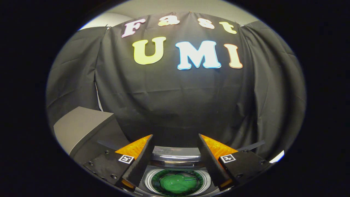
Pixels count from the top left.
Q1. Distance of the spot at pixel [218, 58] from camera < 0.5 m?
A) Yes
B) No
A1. B

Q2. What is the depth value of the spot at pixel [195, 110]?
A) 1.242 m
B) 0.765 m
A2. B

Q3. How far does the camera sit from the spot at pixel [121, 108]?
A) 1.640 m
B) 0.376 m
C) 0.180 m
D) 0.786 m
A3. D

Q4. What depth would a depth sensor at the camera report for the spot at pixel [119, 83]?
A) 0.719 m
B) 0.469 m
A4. A

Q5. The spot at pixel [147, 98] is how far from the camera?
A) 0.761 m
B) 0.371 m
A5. A

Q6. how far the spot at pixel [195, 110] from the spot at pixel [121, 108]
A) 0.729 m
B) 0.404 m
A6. A

